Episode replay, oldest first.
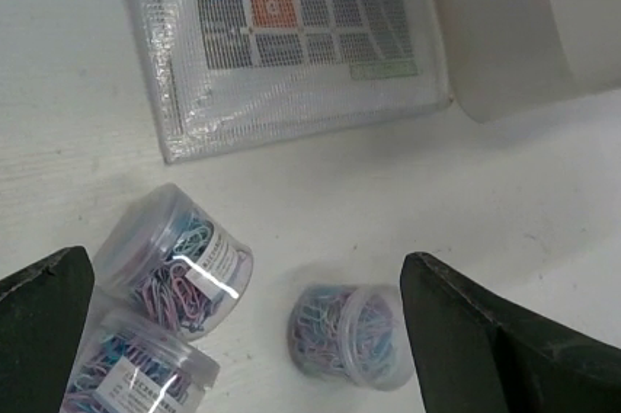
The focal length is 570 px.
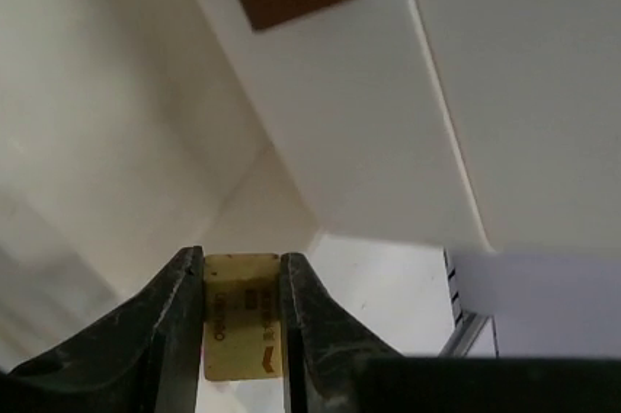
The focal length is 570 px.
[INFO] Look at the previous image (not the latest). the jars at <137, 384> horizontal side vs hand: Left
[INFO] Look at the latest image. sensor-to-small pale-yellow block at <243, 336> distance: 14.6 cm
